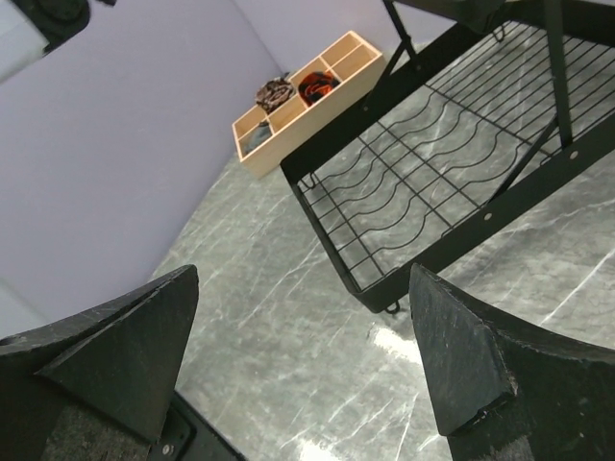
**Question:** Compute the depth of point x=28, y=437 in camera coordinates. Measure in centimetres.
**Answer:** 6.7

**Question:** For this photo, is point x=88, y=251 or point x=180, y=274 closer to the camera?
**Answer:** point x=180, y=274

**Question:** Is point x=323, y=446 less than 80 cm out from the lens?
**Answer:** yes

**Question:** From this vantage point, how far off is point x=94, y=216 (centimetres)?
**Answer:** 71.2

